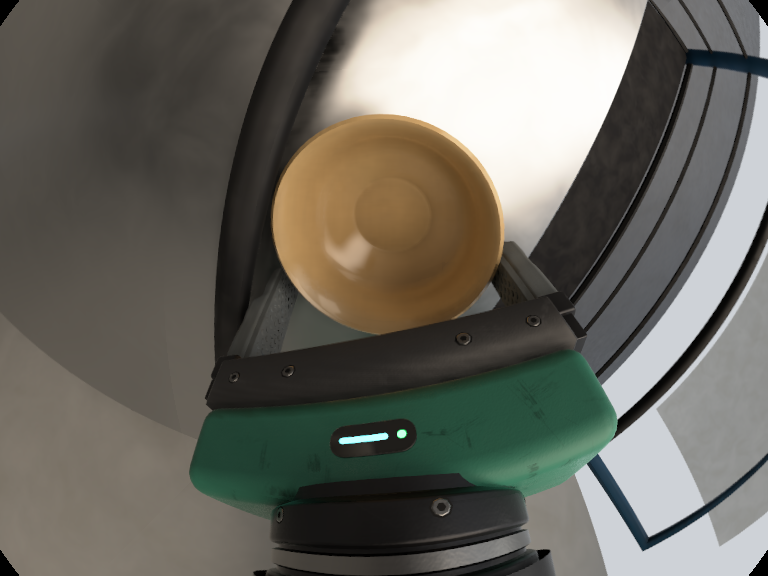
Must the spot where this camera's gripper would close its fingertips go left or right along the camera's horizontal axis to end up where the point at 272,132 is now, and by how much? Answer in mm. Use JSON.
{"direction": "left", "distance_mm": 41}

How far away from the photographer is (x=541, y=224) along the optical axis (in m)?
0.171

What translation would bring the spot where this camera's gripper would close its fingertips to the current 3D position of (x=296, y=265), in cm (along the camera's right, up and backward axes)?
(-4.3, -0.6, 2.3)

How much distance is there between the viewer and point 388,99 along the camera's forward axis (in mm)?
127

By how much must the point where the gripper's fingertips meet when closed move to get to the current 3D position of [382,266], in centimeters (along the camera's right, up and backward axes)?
(0.2, -0.5, -0.2)

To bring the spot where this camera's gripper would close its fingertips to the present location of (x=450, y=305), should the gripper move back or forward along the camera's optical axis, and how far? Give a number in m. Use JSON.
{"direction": "back", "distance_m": 0.025}

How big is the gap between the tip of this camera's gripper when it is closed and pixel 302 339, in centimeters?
10.2

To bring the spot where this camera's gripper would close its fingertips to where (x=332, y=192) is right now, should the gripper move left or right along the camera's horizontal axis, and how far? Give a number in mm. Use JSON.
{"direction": "left", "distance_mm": 25}

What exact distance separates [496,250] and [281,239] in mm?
101

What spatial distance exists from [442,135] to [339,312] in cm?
10.1

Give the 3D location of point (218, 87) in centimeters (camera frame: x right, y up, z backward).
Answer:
(-9.5, 11.6, -11.2)

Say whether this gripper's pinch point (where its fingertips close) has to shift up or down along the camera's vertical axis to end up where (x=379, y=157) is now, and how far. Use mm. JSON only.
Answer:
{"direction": "up", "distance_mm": 49}

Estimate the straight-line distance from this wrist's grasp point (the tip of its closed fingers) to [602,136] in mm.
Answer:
512

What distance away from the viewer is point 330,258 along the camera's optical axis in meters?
0.160

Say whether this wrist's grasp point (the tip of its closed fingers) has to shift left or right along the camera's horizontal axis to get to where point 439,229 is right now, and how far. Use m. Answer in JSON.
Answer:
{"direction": "right", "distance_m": 0.033}

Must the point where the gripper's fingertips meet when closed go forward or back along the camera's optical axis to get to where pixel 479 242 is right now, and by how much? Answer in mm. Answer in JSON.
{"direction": "back", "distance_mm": 35}

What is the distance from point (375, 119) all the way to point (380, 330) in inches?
4.03

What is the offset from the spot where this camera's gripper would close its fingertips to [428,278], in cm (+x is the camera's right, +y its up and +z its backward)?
(2.8, -1.2, 0.5)

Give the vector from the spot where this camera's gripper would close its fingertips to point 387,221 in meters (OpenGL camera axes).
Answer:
(0.005, 0.020, 0.008)

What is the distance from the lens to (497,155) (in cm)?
14.6
